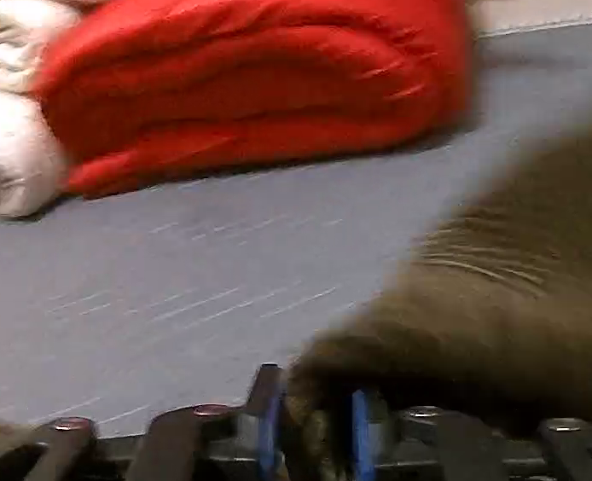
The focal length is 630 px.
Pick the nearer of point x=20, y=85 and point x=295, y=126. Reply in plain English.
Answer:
Point x=295, y=126 sits closer.
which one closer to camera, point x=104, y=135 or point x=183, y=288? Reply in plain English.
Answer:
Closer: point x=183, y=288
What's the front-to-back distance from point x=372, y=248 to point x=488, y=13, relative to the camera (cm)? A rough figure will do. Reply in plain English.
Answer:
It's 54 cm deeper.
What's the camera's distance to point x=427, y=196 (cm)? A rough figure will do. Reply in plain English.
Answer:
Somewhere near 63 cm.
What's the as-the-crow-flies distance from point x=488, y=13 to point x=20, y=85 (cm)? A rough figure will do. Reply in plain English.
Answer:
They're about 84 cm apart.
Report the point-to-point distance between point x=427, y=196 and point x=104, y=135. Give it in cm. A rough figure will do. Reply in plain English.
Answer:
Close to 50 cm.
